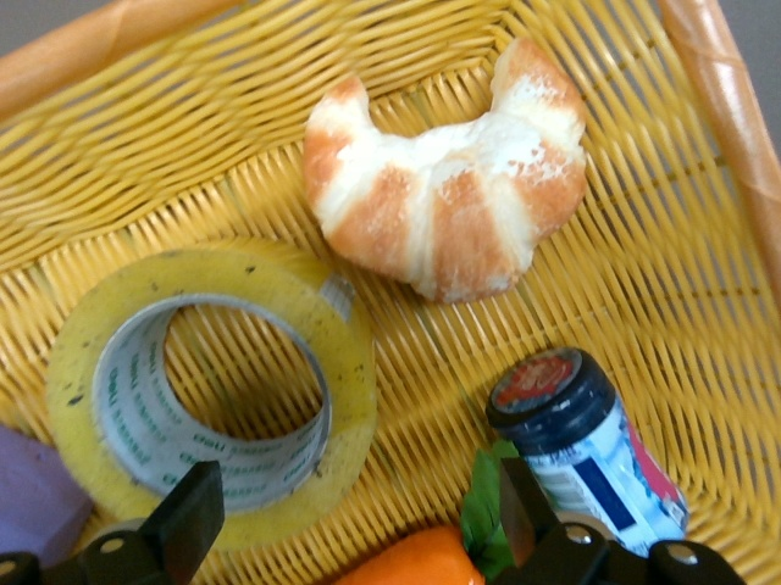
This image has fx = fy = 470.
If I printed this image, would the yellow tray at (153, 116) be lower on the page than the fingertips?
no
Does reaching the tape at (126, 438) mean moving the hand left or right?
left
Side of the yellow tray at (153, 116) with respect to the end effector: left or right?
left
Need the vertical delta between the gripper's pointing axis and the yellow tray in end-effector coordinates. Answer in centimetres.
up 11.8 centimeters
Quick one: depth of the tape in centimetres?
17.3 centimeters
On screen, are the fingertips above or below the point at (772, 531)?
above
